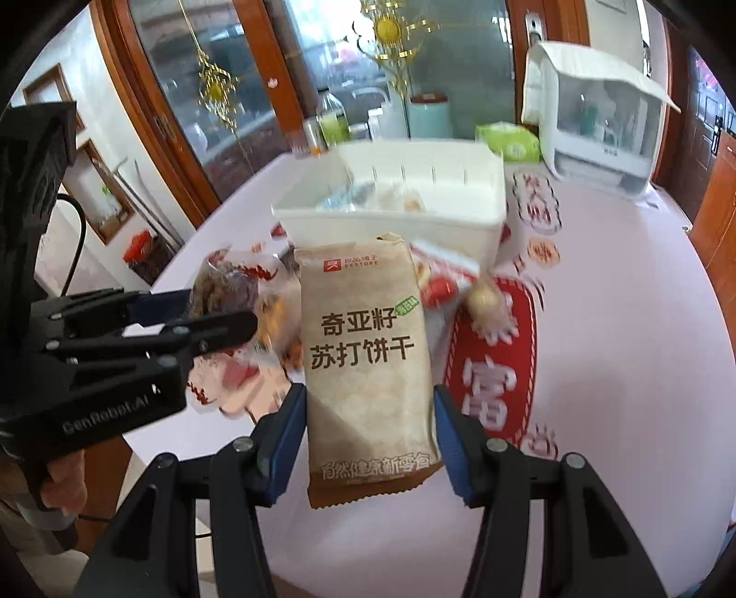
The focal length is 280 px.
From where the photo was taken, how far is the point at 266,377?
1.020 feet

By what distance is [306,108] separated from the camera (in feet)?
2.160

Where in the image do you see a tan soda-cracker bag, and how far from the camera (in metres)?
(368, 364), 0.118 metres

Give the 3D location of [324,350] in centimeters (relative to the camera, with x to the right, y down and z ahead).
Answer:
(-1.9, 1.5, 12.1)

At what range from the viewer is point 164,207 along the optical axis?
1219 mm

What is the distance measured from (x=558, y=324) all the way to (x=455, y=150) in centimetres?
34.0

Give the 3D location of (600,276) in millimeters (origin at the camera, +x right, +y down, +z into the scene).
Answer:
(321, -56, 289)

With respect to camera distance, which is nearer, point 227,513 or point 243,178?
point 227,513

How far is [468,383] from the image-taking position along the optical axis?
0.258m

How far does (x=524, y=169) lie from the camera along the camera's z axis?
472 millimetres

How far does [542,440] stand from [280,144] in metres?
2.177

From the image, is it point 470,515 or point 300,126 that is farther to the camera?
point 300,126

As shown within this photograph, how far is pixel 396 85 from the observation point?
543 millimetres

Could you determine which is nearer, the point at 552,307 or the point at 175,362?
the point at 175,362

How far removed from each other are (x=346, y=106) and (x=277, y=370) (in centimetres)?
73.2

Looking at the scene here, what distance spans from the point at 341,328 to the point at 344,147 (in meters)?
0.494

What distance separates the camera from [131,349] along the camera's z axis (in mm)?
75

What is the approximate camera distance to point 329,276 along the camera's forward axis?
13.5 centimetres
